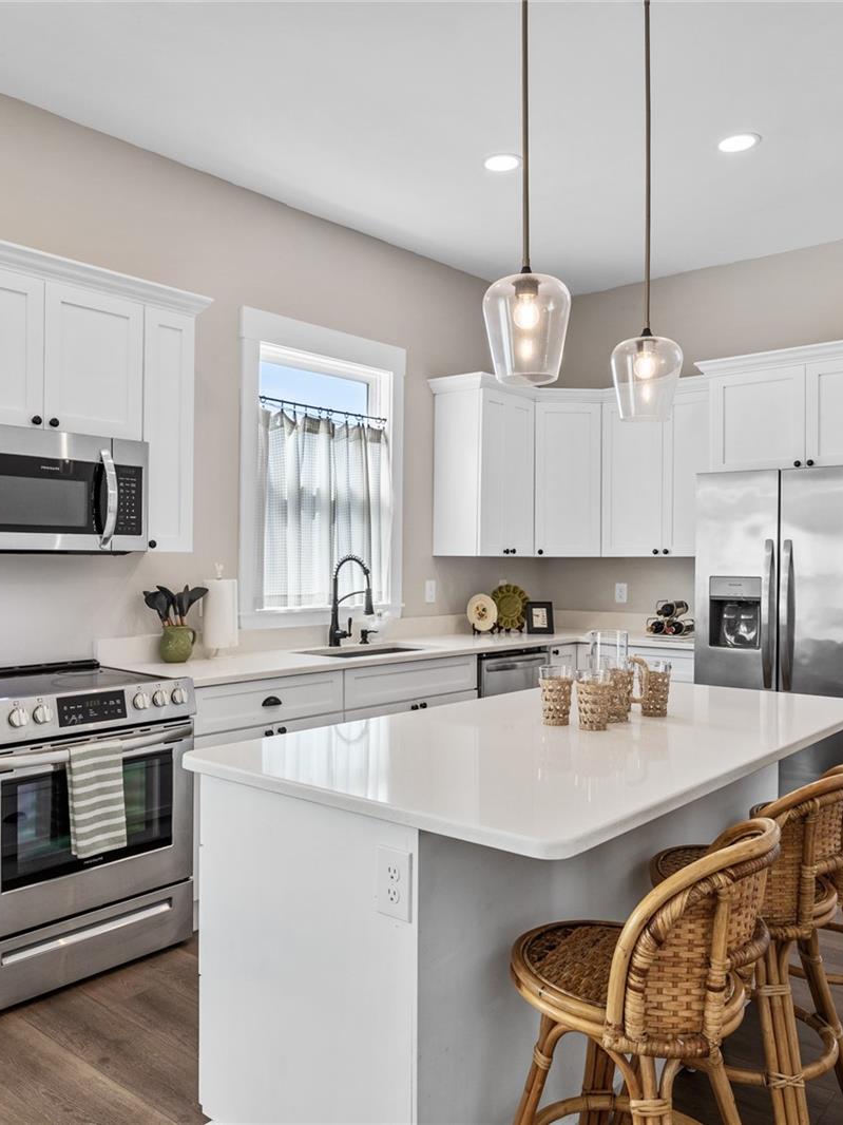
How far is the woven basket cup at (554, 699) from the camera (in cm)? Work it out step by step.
Edge pixels: (556, 666), (556, 726)
Actual size ≈ 16.0 cm
Size in the image = 726 − 666 = 60 px
Focal length ≈ 930 px
Distance from the camera = focal length × actual size / size in the image = 930 × 16.0 / 60 = 248.0 cm
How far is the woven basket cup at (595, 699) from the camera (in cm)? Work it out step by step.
Edge pixels: (593, 675), (593, 731)
Actual size ≈ 14.5 cm
Size in the image = 731 − 675 = 56 px
Distance from the camera = focal length × actual size / size in the image = 930 × 14.5 / 56 = 240.8 cm
